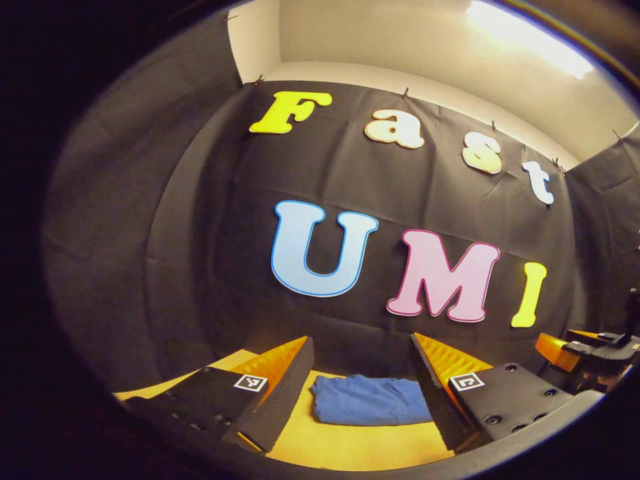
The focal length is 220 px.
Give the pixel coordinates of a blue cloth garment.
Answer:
[370, 399]

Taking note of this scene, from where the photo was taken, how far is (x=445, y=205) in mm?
559

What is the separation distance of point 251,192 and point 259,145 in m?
0.207

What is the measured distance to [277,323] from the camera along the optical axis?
0.592m

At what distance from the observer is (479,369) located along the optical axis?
61 millimetres

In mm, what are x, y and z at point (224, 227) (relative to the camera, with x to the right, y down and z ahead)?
(-327, -48, 674)

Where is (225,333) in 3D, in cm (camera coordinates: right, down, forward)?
(-34.1, 35.2, 62.2)

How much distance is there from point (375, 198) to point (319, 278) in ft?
1.009

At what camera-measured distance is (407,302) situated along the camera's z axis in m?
0.539

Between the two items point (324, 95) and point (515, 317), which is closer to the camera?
point (515, 317)

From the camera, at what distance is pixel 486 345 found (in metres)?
0.427

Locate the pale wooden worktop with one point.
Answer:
(360, 450)

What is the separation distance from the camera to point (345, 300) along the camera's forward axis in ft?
1.876

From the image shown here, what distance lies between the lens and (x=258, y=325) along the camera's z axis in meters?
0.603

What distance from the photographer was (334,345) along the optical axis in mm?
558

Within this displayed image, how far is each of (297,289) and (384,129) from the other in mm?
666

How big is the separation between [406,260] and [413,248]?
0.147 ft
